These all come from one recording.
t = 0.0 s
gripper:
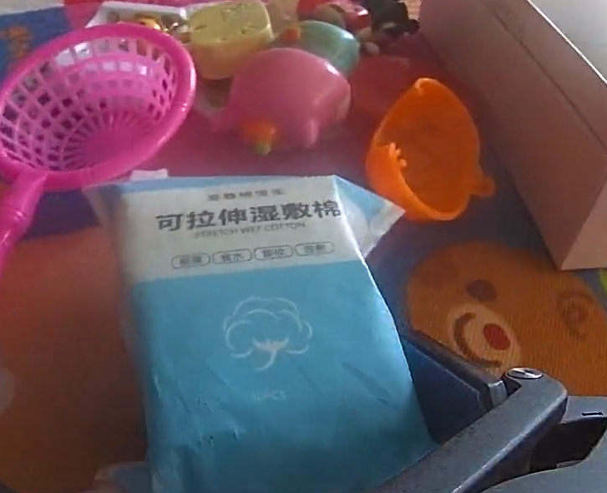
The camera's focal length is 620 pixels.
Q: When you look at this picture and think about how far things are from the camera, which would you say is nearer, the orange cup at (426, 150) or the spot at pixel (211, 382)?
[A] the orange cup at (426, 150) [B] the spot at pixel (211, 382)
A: B
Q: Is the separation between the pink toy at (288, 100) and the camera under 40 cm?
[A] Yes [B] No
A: A
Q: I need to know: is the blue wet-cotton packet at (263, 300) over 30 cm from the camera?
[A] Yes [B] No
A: B
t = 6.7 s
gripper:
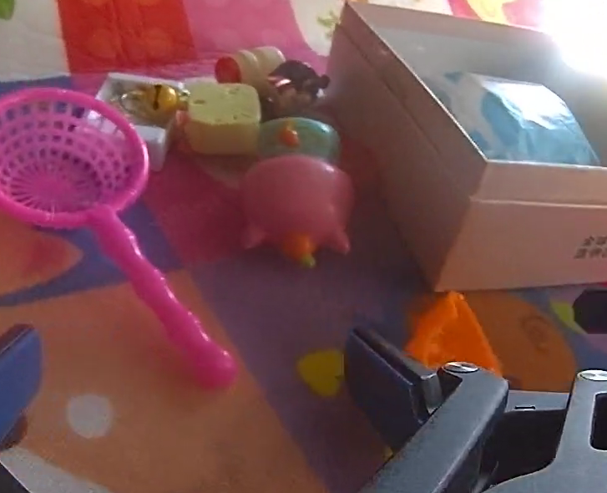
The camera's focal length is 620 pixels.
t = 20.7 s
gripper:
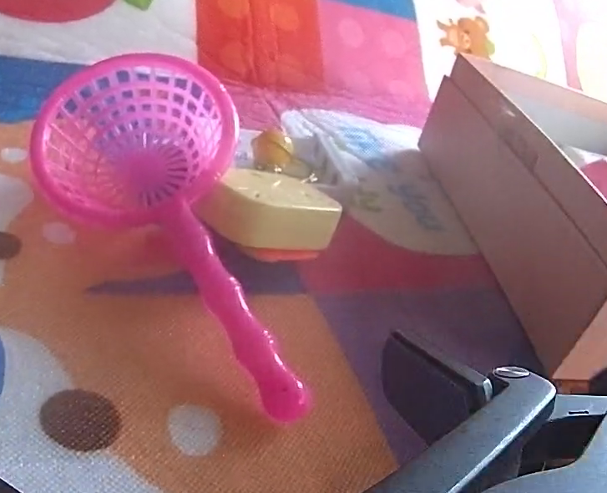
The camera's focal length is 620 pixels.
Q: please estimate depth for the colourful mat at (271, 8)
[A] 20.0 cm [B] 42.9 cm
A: B
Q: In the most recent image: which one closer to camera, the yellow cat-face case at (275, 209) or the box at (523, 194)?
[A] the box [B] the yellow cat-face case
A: B
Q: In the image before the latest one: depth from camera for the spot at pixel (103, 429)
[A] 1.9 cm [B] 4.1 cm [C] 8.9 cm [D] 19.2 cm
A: D
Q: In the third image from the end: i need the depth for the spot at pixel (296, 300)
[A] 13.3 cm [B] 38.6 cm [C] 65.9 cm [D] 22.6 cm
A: A
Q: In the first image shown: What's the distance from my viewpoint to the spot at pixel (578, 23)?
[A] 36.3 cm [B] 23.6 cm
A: A
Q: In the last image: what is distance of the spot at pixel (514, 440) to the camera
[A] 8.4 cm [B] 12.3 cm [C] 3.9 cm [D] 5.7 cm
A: A
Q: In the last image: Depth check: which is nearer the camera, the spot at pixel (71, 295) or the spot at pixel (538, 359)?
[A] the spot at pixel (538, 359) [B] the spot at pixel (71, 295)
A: B
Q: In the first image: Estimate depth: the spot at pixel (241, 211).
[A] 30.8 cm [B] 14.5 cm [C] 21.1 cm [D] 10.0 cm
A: B
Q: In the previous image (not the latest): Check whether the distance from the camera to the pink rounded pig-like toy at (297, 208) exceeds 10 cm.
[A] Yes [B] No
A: A
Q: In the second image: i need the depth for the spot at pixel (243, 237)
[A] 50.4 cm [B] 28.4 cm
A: B
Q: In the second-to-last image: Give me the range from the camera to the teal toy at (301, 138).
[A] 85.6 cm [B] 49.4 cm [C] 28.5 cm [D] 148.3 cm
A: C
